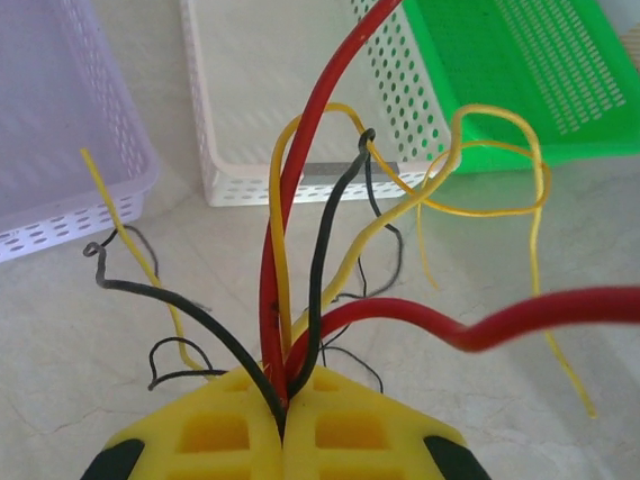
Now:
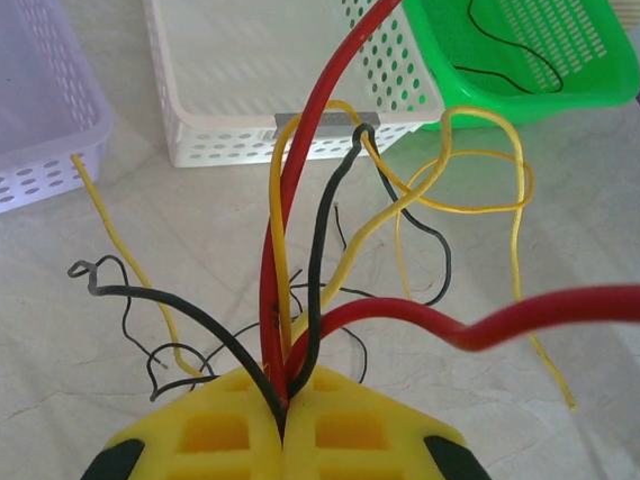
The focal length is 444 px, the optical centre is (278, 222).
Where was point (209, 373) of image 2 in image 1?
hidden
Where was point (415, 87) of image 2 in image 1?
[434, 136]
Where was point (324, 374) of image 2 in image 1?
on the gripper
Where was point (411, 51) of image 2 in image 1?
[430, 103]
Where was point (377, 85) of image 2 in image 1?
[399, 132]
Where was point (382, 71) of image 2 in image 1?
[404, 119]
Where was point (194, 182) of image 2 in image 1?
[226, 220]
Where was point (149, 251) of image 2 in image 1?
[183, 283]
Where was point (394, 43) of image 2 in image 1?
[415, 94]
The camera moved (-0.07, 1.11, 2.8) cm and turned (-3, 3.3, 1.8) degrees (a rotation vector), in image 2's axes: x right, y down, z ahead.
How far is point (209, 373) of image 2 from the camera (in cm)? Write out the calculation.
Same point in image 1: hidden, so can't triangulate
Estimated depth ≈ 29.4 cm
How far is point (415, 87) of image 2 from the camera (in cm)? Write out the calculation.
Same point in image 1: (434, 136)
Lens distortion: small
Corrected for the turn = (434, 136) rotated by (3, -3.3, -1.8) degrees = (404, 109)
Disparity in y = 109 − 87 = 22 px
Pixels from centre = 109 − 222 = -113 px
Depth = (focal length × move down − pixels from centre × move ahead) ÷ disparity = (444 × 1.11 − (-113) × 2.8) ÷ 22 = (492.84 − (-316.4)) ÷ 22 = 809.24 ÷ 22 = 36.8 cm
